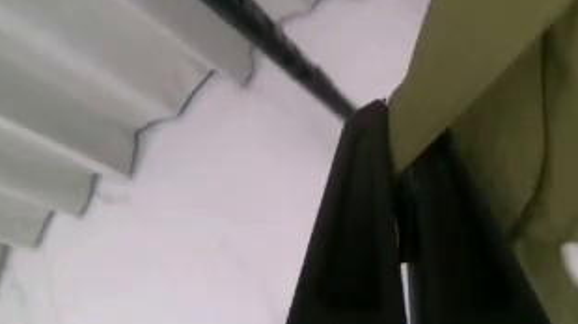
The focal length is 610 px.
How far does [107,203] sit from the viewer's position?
5.330 feet

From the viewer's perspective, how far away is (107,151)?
156.0 cm

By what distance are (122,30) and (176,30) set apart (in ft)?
0.405

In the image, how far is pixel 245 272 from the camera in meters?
1.312

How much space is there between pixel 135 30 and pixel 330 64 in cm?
44.3

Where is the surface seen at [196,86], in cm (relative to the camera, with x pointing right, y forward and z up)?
(-23.3, 158.1, 19.7)

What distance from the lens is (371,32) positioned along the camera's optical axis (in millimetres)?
1368

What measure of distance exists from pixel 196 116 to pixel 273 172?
31.4 cm

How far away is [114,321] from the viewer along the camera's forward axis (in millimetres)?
1455

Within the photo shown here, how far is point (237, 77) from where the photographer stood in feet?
4.843

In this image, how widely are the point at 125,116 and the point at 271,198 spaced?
0.479 metres

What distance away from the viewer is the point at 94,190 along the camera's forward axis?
1.663 metres

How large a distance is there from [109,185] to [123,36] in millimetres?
457

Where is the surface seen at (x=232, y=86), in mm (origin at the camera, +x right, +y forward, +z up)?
(-139, 1542, 193)

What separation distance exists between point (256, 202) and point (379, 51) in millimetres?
436

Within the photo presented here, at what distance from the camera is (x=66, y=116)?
144.8 cm

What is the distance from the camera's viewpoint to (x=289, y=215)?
1305 mm

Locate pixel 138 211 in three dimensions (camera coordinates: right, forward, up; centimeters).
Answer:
(-36.9, 154.9, -12.2)
